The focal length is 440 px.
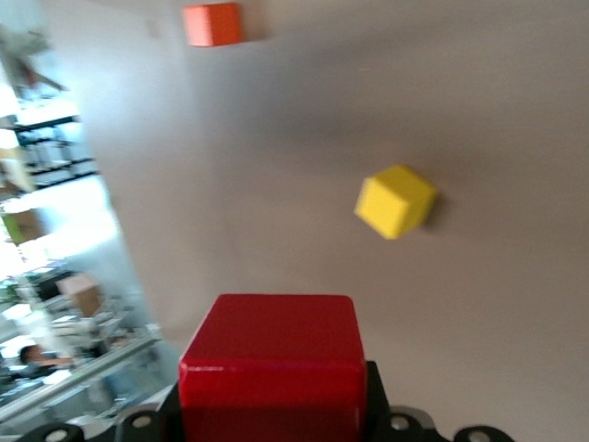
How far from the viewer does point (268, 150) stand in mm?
616

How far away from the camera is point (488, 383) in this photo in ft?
1.50

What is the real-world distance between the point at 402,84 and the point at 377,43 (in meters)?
0.05

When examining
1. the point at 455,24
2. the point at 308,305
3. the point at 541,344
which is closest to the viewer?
the point at 308,305

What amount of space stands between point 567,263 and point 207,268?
0.72m

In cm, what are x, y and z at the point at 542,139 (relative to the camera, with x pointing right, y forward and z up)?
(19.2, 33.0, 6.3)

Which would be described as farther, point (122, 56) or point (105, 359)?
point (105, 359)

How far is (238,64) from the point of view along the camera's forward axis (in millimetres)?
599

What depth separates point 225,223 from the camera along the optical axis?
79.8 centimetres

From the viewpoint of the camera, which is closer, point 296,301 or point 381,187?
point 296,301

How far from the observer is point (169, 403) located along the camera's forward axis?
0.420 feet

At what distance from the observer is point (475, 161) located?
0.38 metres

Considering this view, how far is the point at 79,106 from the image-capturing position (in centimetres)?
124.6

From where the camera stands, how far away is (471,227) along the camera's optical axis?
40.7 centimetres

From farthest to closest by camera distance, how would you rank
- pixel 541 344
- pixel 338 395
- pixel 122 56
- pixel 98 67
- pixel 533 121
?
pixel 98 67, pixel 122 56, pixel 541 344, pixel 533 121, pixel 338 395

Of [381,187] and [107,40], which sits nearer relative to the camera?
[381,187]

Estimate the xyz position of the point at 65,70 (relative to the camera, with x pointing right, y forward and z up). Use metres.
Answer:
(-0.624, 1.227, 0.412)

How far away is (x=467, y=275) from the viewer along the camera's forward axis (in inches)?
16.89

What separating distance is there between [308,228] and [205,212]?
1.002 feet

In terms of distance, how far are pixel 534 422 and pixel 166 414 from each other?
1.437 ft

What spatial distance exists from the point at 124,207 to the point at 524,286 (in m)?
1.11

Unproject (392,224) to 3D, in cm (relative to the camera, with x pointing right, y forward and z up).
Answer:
(9.2, 40.9, -0.4)

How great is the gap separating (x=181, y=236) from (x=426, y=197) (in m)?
0.69
